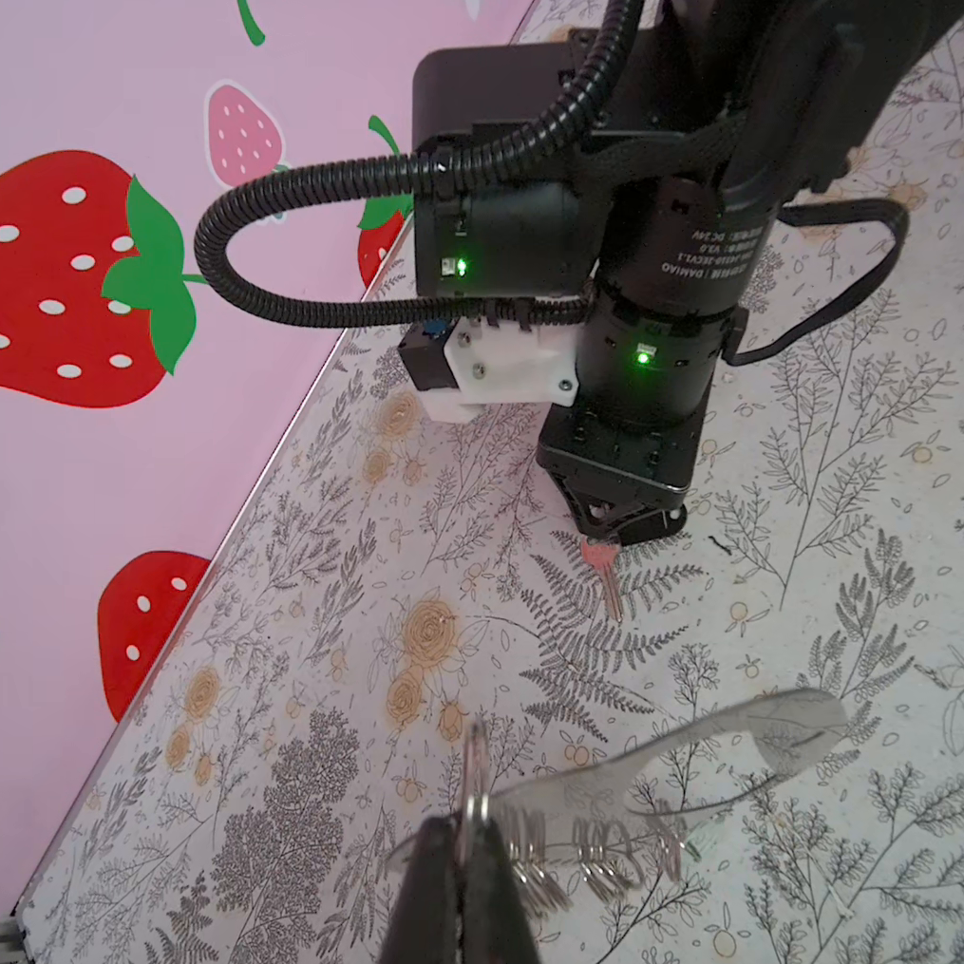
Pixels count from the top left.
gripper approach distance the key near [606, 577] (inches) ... 9
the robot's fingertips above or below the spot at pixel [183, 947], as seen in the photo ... above
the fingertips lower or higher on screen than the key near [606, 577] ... lower
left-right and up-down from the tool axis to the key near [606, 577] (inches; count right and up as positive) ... 3, -5
